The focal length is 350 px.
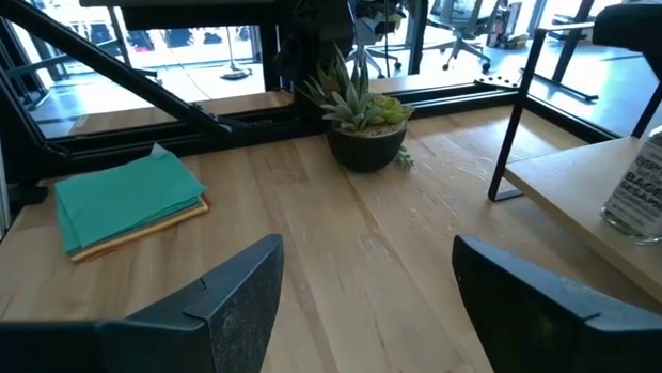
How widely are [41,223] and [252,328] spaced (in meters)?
0.406

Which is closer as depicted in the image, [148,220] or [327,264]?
[327,264]

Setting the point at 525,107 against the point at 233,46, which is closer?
the point at 525,107

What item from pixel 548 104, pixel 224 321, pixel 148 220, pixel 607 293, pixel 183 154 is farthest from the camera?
pixel 548 104

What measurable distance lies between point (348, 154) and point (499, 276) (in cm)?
34.0

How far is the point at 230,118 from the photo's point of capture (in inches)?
20.68

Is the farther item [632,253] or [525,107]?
[525,107]

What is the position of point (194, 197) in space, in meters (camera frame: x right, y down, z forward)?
(-0.145, 0.011, 0.369)

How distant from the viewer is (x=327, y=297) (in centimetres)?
28.7

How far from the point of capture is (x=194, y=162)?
0.460 metres

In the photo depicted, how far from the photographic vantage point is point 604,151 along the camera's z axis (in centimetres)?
38.4

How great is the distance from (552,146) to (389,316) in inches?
14.82

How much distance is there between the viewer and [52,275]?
12.19 inches

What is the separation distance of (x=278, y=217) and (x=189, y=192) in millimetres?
100

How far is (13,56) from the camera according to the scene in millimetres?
2862

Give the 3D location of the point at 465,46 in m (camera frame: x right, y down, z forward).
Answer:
(1.267, -1.324, 3.236)

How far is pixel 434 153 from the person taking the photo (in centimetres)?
46.9

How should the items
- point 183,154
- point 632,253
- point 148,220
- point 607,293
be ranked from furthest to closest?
point 183,154 → point 148,220 → point 607,293 → point 632,253

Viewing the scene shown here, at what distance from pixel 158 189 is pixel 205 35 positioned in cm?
336.4

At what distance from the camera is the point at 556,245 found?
0.330 m

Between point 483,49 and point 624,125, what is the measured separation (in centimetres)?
157.6

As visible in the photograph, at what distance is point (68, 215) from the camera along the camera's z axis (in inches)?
13.67

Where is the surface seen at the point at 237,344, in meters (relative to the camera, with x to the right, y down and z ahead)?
(-0.019, 0.033, 0.071)
